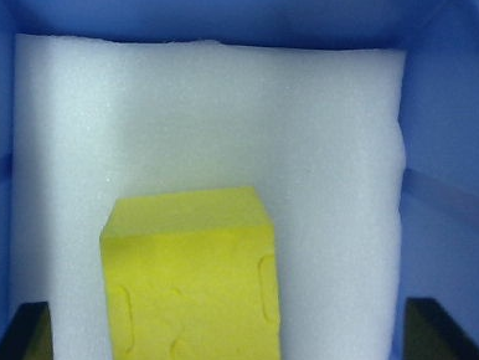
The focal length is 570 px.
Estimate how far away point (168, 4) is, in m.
0.23
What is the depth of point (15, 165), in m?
0.26
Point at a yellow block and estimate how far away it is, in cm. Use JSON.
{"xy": [190, 268], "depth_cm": 19.4}
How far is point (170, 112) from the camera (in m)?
0.25
